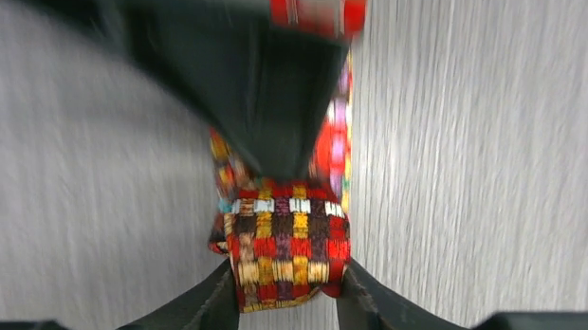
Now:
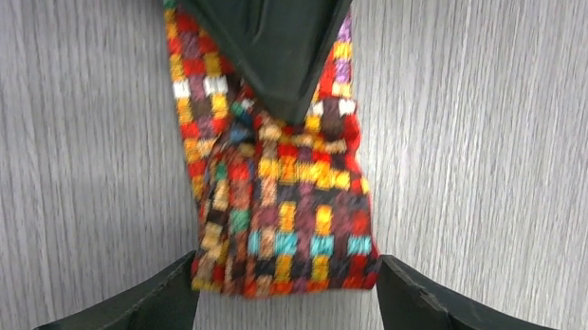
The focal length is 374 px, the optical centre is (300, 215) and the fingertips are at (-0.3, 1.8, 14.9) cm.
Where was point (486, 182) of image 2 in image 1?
[476, 163]
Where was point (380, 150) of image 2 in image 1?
[371, 135]
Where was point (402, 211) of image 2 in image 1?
[393, 192]
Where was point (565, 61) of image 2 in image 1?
[551, 43]
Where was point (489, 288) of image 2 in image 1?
[482, 266]
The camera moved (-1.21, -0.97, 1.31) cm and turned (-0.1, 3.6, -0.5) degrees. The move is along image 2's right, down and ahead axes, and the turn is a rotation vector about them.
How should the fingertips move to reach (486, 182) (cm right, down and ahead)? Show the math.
Same point in image 1: (476, 163)
Lens distortion: small
Corrected for the turn = (476, 163) rotated by (0.1, -3.6, 0.5) degrees = (449, 165)
Shift in x = 449 − 486 = -37 px
Pixels from centre = 449 − 300 = 149 px
Depth = (focal length × move right − pixels from centre × move ahead) ÷ shift = (374 × (-1.21) − 149 × 1.31) ÷ (-37) = (-452.54 − 195.19) ÷ (-37) = -647.73 ÷ (-37) = 17.5 cm
Right of the camera = (x − centre x) × depth ÷ focal length = (486 − 300) × 17.5 ÷ 374 = 8.7 cm
Down from the camera = (y − centre y) × depth ÷ focal length = (182 − 215) × 17.5 ÷ 374 = -1.5 cm
Offset = (right, down, depth) − fingertips = (8.7, -1.5, 17.5) − (-0.3, 1.8, 14.9) = (9.0, -3.3, 2.6) cm
Between the fingers? no
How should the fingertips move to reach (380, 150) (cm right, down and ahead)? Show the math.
Same point in image 1: (371, 135)
Lens distortion: small
Corrected for the turn = (371, 135) rotated by (0.1, -3.6, 0.5) degrees = (348, 136)
Shift in x = 348 − 380 = -32 px
Pixels from centre = 348 − 300 = 48 px
Depth = (focal length × move right − pixels from centre × move ahead) ÷ shift = (374 × (-1.21) − 48 × 1.31) ÷ (-32) = (-452.54 − 62.88) ÷ (-32) = -515.42 ÷ (-32) = 16.1 cm
Right of the camera = (x − centre x) × depth ÷ focal length = (380 − 300) × 16.1 ÷ 374 = 3.4 cm
Down from the camera = (y − centre y) × depth ÷ focal length = (150 − 215) × 16.1 ÷ 374 = -2.8 cm
Offset = (right, down, depth) − fingertips = (3.4, -2.8, 16.1) − (-0.3, 1.8, 14.9) = (3.7, -4.6, 1.2) cm
Between the fingers? no
